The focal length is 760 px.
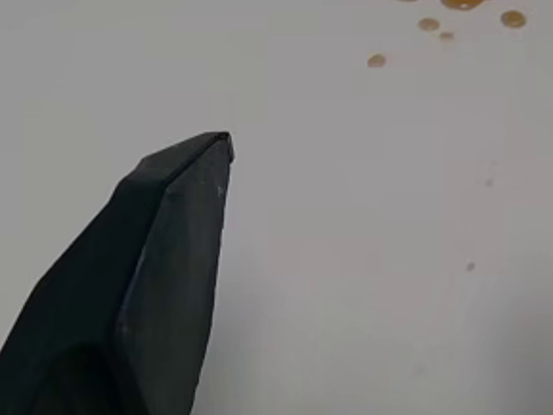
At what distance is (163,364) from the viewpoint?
9.1 cm

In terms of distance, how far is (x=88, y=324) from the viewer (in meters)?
0.081

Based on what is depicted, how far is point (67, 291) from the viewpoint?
86mm

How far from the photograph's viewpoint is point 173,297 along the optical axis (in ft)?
0.317

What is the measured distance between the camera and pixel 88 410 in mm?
83
